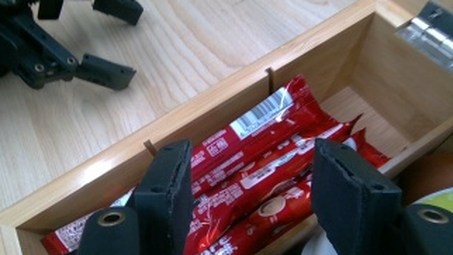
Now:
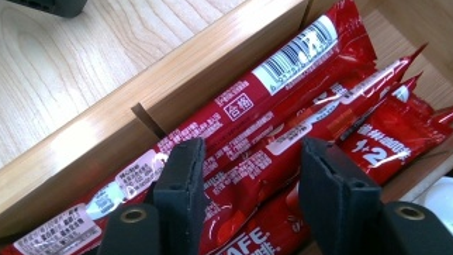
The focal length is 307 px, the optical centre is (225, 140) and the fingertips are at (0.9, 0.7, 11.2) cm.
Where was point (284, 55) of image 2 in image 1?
[252, 113]
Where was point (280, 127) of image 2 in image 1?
[251, 165]
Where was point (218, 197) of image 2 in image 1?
[201, 216]
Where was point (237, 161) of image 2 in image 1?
[217, 188]
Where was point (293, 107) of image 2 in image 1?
[261, 150]
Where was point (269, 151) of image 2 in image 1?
[242, 185]
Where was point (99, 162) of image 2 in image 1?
[118, 182]
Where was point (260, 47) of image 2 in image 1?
[238, 107]
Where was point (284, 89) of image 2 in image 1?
[251, 136]
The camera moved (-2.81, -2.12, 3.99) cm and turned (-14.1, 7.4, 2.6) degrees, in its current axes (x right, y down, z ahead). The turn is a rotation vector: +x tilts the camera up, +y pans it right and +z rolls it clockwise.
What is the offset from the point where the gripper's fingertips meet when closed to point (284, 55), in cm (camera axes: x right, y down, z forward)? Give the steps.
Same point in image 1: (252, 113)
Lens distortion: small
Corrected for the turn = (252, 113) rotated by (14.1, -7.4, -2.6) degrees = (209, 33)
Parallax in x = 209 - 284 = -75 px
Pixels from centre = 209 - 225 = -16 px
Depth = (focal length * move right - pixels from centre * move ahead) / parallax = (307 * (-2.81) - (-16) * 3.99) / (-75) = (-862.67 - (-63.84)) / (-75) = -798.83 / (-75) = 10.7 cm
Right of the camera = (x - centre x) * depth / focal length = (284 - 225) * 10.7 / 307 = 2.1 cm
Down from the camera = (y - centre y) * depth / focal length = (55 - 140) * 10.7 / 307 = -3.0 cm
From the fingertips = (right, down, depth) - fingertips = (2.1, -3.0, 10.7) - (0.9, 0.7, 11.2) = (1.2, -3.7, -0.5) cm
Between the fingers? no
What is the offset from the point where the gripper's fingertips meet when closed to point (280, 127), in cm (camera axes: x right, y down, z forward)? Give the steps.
Same point in image 1: (251, 165)
Lens distortion: small
Corrected for the turn = (251, 165) rotated by (14.1, -7.4, -2.6) degrees = (211, 89)
Parallax in x = 211 - 280 = -69 px
Pixels from centre = 211 - 225 = -14 px
Depth = (focal length * move right - pixels from centre * move ahead) / parallax = (307 * (-2.81) - (-14) * 3.99) / (-69) = (-862.67 - (-55.86)) / (-69) = -806.81 / (-69) = 11.7 cm
Right of the camera = (x - centre x) * depth / focal length = (280 - 225) * 11.7 / 307 = 2.1 cm
Down from the camera = (y - centre y) * depth / focal length = (127 - 140) * 11.7 / 307 = -0.5 cm
From the fingertips = (right, down, depth) - fingertips = (2.1, -0.5, 11.7) - (0.9, 0.7, 11.2) = (1.2, -1.2, 0.5) cm
Between the fingers? maybe
